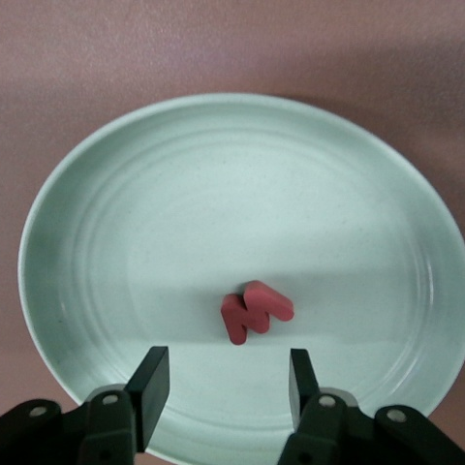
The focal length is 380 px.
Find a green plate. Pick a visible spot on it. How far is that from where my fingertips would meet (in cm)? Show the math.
Where the fingertips would meet: at (228, 378), depth ≈ 16.4 cm
Green plate: at (76, 194), depth ≈ 16.1 cm
Forward = object depth - fingertip depth = 16.1 - 16.4 = -0.3 cm
Right of the fingertips ≈ -6.6 cm
Down from the fingertips ≈ -8.1 cm
Straight-line distance = sqrt(forward^2 + right^2 + down^2) = sqrt((-0.3)^2 + (-6.6)^2 + (-8.1)^2) = 10.5 cm
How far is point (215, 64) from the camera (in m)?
0.149
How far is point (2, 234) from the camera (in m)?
0.193
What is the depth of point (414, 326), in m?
0.176
